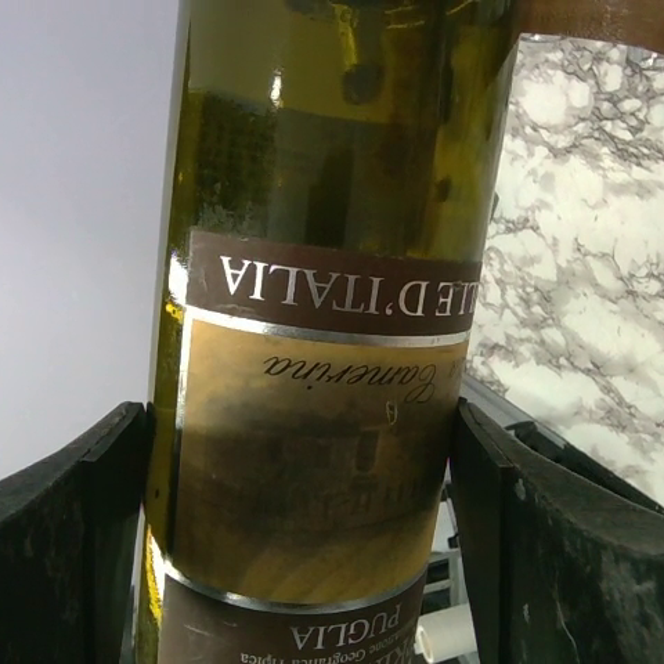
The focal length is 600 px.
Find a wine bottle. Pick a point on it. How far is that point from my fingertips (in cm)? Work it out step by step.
Where the fingertips would meet: pixel (305, 412), depth ≈ 14.9 cm
Wine bottle: pixel (342, 107), depth ≈ 10.1 cm
Forward = object depth − fingertip depth = 10.1 − 14.9 = -4.8 cm
Right of the fingertips ≈ 0.8 cm
Down from the fingertips ≈ -5.7 cm
Straight-line distance = √(forward² + right² + down²) = √((-4.8)² + 0.8² + (-5.7)²) = 7.5 cm
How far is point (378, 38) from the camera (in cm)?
9.9
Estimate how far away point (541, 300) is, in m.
0.649
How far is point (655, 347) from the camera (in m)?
0.494
